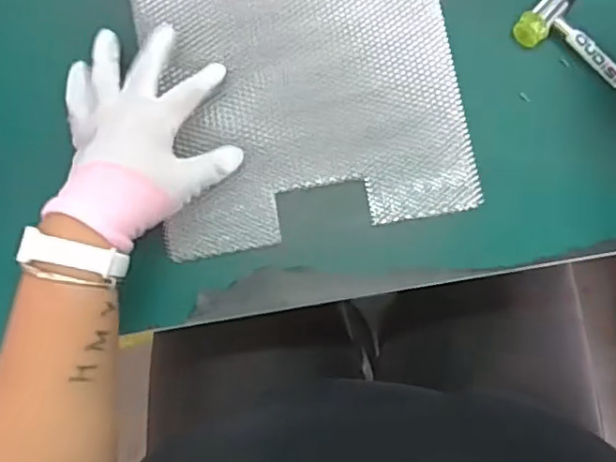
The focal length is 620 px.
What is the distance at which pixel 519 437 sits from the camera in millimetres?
297

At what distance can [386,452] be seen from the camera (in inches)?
11.92

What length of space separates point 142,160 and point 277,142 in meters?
0.11

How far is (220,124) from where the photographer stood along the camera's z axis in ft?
1.66

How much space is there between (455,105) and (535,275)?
239mm

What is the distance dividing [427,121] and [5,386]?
35.0 cm

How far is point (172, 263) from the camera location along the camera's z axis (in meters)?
0.50

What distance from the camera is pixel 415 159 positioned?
500 mm

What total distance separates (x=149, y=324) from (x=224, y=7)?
0.869 ft

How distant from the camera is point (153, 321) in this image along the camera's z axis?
0.50m

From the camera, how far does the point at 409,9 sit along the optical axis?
1.683 feet

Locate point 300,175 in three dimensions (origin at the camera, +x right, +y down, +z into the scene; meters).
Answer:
(-0.003, -0.045, 0.505)

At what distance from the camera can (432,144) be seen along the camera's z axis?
498 millimetres

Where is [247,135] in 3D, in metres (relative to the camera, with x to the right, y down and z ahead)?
(-0.046, -0.078, 0.508)

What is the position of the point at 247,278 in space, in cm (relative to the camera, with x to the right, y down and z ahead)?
(-4.5, 3.8, 50.2)

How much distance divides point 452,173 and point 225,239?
7.48 inches

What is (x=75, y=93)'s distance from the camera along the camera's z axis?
19.72 inches
